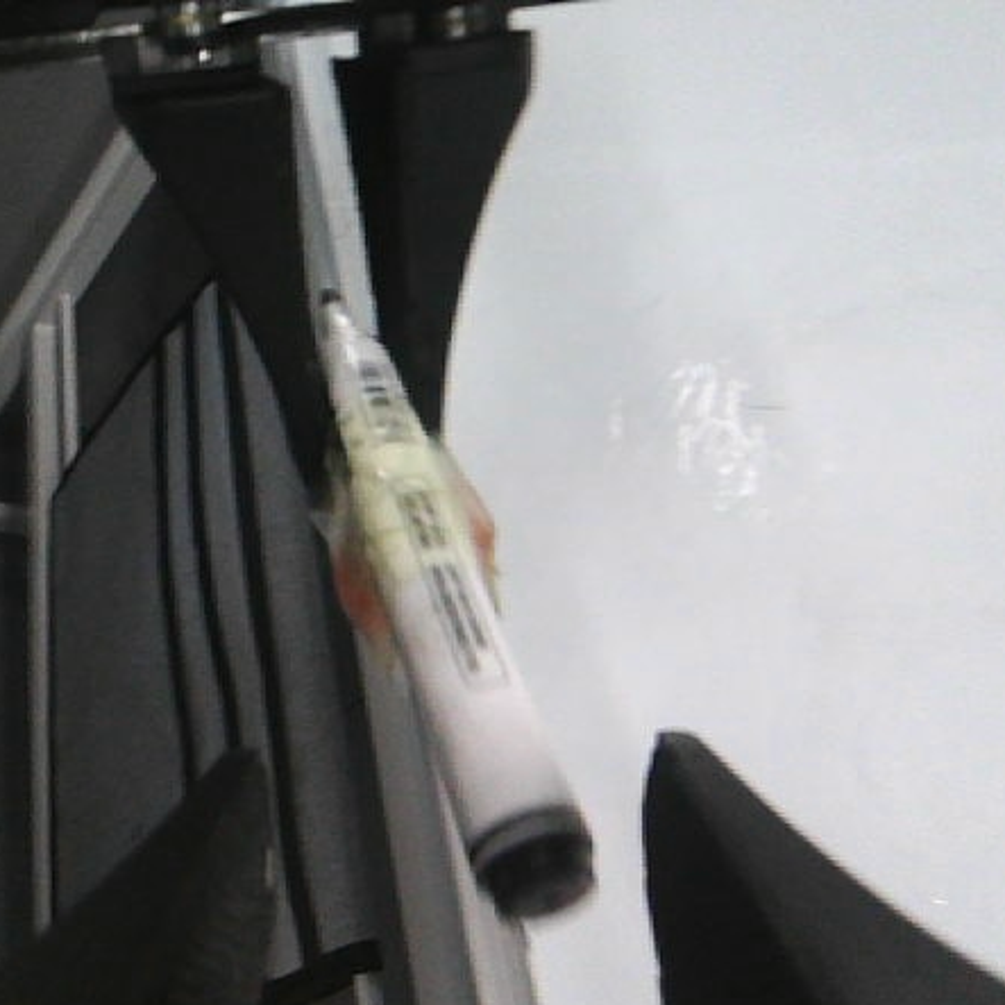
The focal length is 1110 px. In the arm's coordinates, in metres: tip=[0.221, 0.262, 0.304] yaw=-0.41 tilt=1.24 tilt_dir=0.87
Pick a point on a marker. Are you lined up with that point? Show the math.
Marker: at (520, 826)
Going straight down, the gripper lands at: (474, 822)
Offset right in the picture ≈ -0.001 m
Offset up in the picture ≈ -0.004 m
Picture right, in the arm's axes = (cos(yaw), sin(yaw)) = (cos(-0.41), sin(-0.41)) = (0.917, -0.399)
Picture up, in the arm's axes = (-sin(yaw), cos(yaw)) = (0.399, 0.917)
Move = offset right × picture right + offset up × picture up = -0.001 × (0.917, -0.399) + (-0.004) × (0.399, 0.917) = (-0.003, -0.003) m
Goal = tip + move = (0.221, 0.262) + (-0.003, -0.003) = (0.218, 0.259) m
Distance to move = √((-0.003)² + (-0.003)²) = 0.004 m
Lined up (within 0.02 m)? 0.004 < 0.02, so yes
